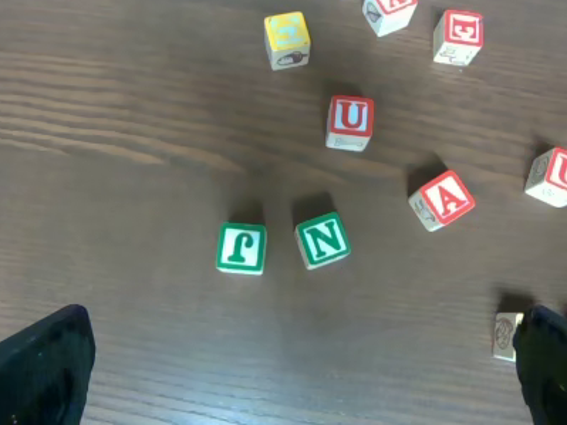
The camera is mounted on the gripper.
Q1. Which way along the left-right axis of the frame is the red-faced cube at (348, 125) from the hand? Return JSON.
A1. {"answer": "right"}

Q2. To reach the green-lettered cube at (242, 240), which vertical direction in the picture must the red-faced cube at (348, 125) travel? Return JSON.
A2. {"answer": "down"}

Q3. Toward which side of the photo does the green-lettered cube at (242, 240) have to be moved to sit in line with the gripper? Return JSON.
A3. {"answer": "right"}

